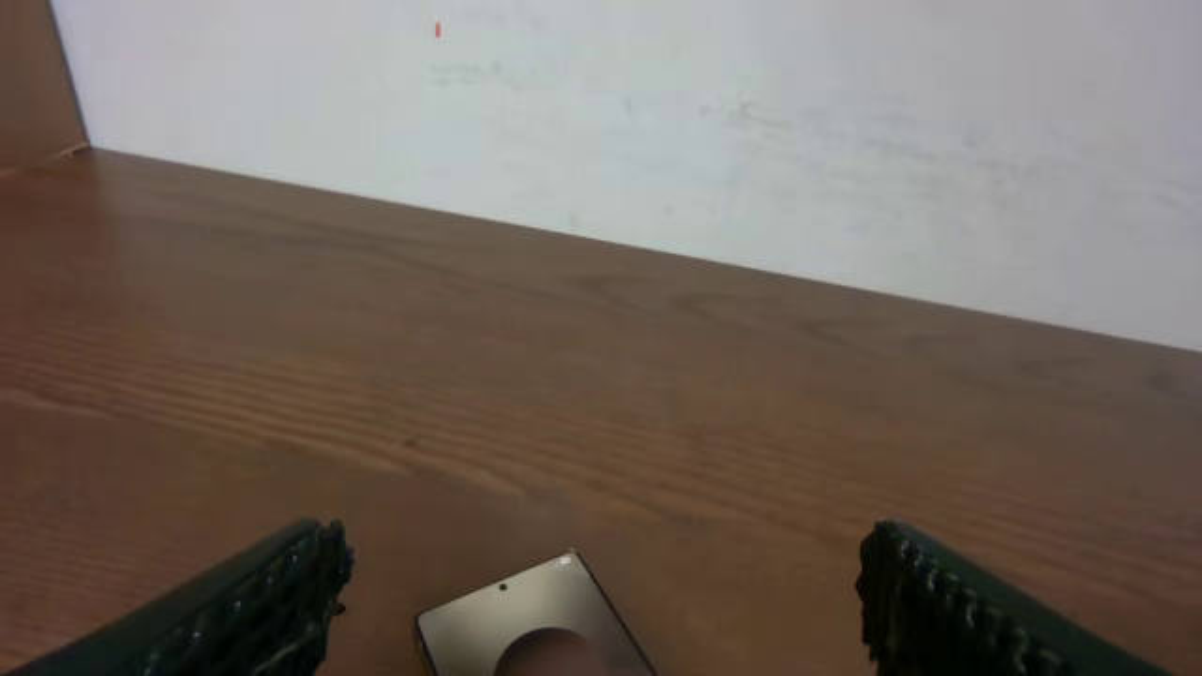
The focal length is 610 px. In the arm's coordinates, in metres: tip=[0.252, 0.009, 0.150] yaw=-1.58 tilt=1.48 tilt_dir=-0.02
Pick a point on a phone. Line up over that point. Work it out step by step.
Phone: pixel (536, 626)
Where the gripper would land: below the image
Offset right in the image ≈ -0.003 m
Offset up in the image ≈ 0.086 m
Image right, in the arm's axes = (cos(yaw), sin(yaw)) = (cos(-1.58), sin(-1.58)) = (-0.009, -1.000)
Image up, in the arm's axes = (-sin(yaw), cos(yaw)) = (1.000, -0.009)
Move = offset right × image right + offset up × image up = -0.003 × (-0.009, -1.000) + 0.086 × (1.000, -0.009) = (0.086, 0.002) m
Goal = tip + move = (0.252, 0.009) + (0.086, 0.002) = (0.338, 0.011) m
Distance to move = √(0.086² + 0.002²) = 0.086 m
Lined up to begin with (within 0.02 m)? 0.086 ≥ 0.02, so no
